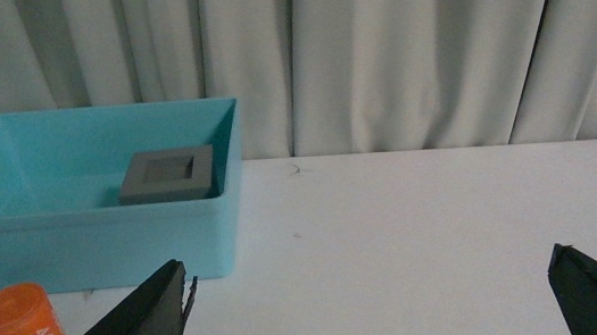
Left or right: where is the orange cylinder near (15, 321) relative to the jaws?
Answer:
Confirmed: left.
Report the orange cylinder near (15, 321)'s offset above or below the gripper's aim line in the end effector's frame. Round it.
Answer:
It's 0.19 meters down.
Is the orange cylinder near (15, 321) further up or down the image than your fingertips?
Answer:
In the image, the orange cylinder near (15, 321) appears further down.
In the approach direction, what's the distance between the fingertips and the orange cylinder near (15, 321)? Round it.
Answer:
0.14 meters.
